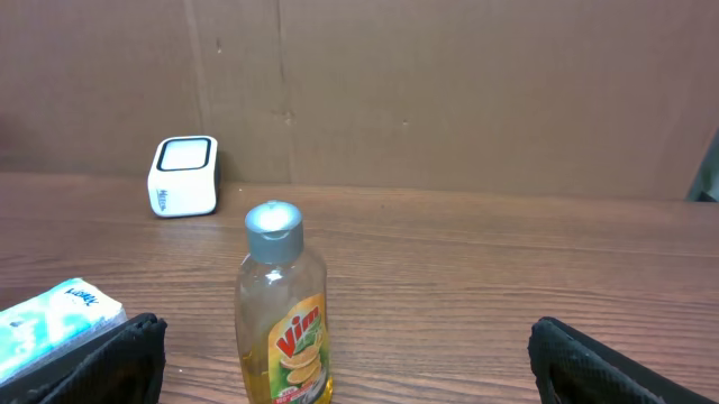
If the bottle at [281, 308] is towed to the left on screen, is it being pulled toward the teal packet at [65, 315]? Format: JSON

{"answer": "yes"}

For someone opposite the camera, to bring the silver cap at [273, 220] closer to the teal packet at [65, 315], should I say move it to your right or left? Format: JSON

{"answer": "right"}

